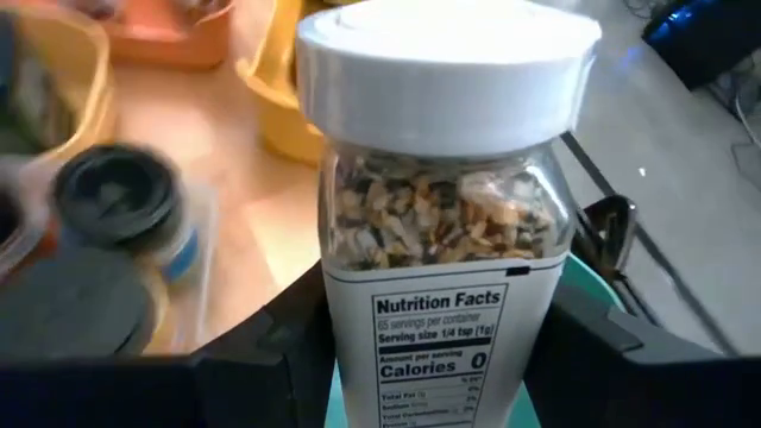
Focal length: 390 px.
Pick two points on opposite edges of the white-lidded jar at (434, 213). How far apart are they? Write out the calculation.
True size ≈ 4.4 cm
Edges: (320, 213), (573, 213)
Size in the image = 573 - 320 = 253 px
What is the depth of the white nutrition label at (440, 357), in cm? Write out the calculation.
True size ≈ 2.2 cm
Edges: (376, 361), (490, 355)
Size in the image = √((490 - 376)² + (361 - 355)²) = 114 px
Distance from the camera = focal length × true size / size in the image = 390 × 2.2 / 114 = 7.5 cm
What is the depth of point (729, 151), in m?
2.066
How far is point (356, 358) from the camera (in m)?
0.076
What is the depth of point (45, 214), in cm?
16.7
